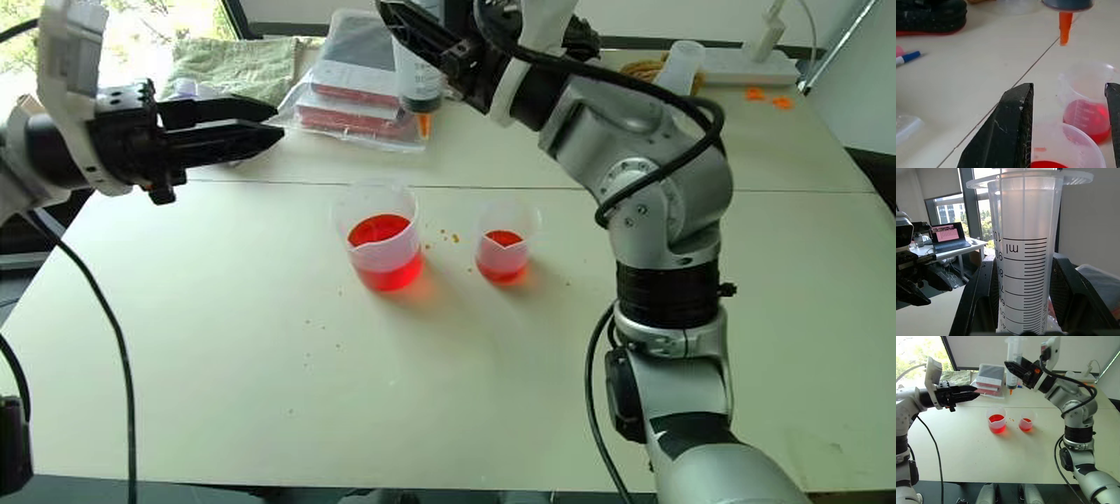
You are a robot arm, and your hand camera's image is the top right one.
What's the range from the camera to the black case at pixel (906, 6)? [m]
0.530 meters
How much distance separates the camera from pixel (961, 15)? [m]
0.569 meters
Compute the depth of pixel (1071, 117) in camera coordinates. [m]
0.341 meters
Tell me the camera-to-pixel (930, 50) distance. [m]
0.526 meters
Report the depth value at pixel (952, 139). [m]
0.371 meters
